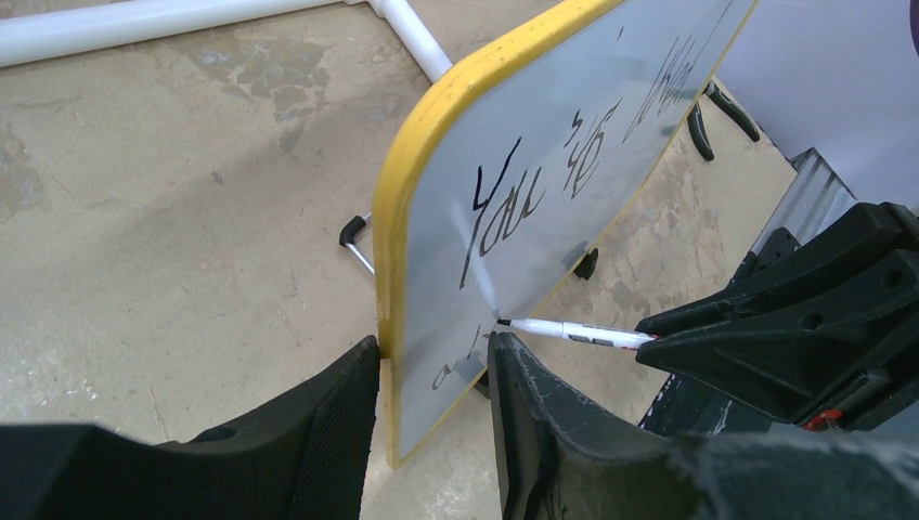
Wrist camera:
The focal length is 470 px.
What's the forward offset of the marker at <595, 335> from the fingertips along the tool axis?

Something like 5.8 cm.

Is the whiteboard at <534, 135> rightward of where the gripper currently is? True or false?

true

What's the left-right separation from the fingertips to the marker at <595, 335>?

7.8 cm to the right, more or less.

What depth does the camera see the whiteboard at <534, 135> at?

Somewhere near 12.6 cm.

